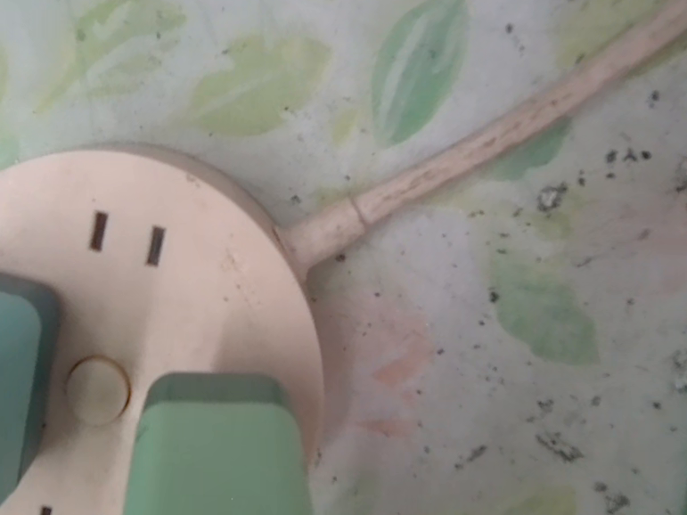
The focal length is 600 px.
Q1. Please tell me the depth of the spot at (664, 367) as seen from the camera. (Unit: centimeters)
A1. 17.7 cm.

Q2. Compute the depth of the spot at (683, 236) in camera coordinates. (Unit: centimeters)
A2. 17.1 cm.

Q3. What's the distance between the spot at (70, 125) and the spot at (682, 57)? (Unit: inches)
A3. 5.9 in.

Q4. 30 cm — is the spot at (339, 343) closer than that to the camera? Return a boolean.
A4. True

